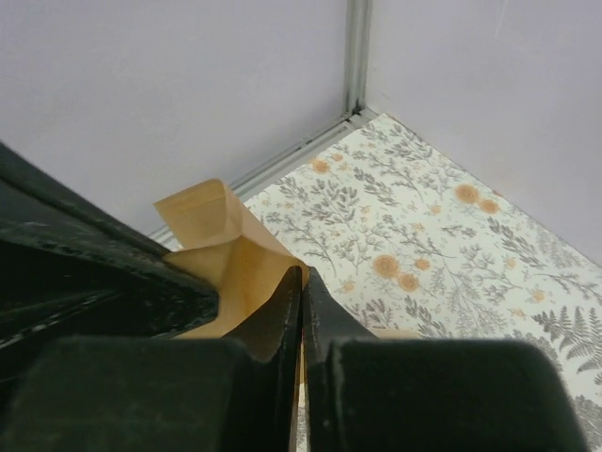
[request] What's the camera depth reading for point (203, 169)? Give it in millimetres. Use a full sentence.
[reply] In camera coordinates, point (203, 169) has a depth of 642 mm.
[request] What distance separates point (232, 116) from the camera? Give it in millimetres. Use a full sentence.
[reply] The camera is separated from point (232, 116) by 606 mm.
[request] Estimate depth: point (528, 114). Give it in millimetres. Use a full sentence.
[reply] Point (528, 114) lies at roughly 496 mm from the camera.
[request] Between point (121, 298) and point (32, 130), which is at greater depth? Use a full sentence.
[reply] Of point (121, 298) and point (32, 130), the more remote from the camera is point (32, 130).
